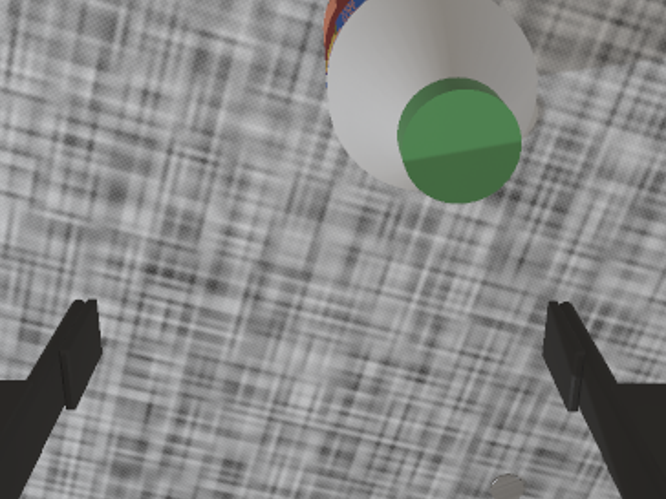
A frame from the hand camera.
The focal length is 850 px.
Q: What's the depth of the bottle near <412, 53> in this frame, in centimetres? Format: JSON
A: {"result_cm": 23}
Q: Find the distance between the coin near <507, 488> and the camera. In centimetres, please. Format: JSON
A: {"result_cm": 49}
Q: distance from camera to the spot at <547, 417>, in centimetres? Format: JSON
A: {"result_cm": 47}
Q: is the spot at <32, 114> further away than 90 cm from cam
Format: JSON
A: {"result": false}
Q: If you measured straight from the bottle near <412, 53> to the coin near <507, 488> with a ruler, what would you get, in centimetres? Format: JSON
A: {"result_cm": 33}
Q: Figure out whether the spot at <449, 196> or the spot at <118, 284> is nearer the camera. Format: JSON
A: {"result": "spot at <449, 196>"}
